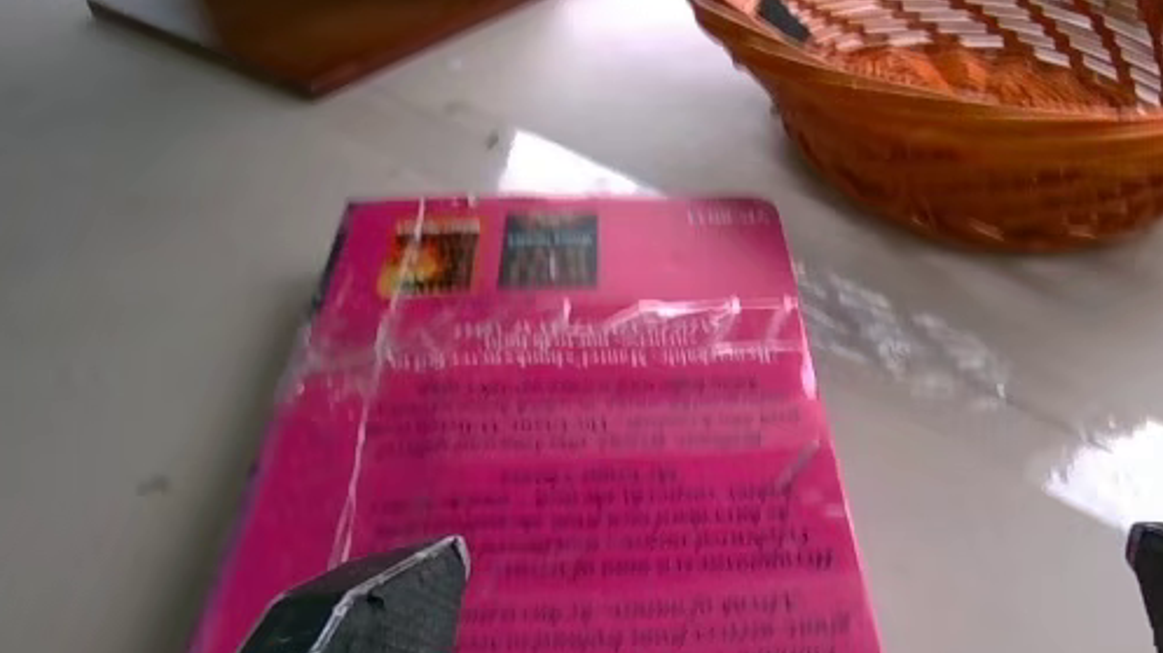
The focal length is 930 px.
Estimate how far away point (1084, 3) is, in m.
0.40
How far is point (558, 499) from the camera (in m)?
0.20
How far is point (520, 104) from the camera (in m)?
0.41
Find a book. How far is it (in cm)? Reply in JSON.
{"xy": [565, 382], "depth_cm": 22.8}
